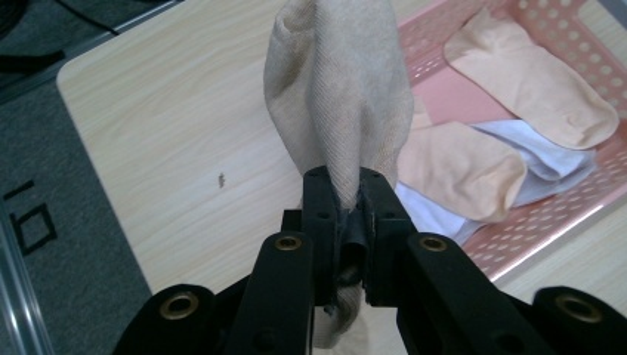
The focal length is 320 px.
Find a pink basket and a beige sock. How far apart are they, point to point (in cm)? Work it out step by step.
Pink basket: at (507, 241), depth: about 26.6 cm
Beige sock: at (528, 79), depth: about 34.3 cm
Offset across the image: about 17.4 cm
Depth offset = 34.3 - 26.6 = 7.7 cm
Distance = sqrt(offset across the image^2 + depth offset^2) = sqrt(17.4^2 + 7.7^2) = 19.0 cm
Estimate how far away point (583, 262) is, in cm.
30.8
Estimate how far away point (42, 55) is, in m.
1.086
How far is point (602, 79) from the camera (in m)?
0.316
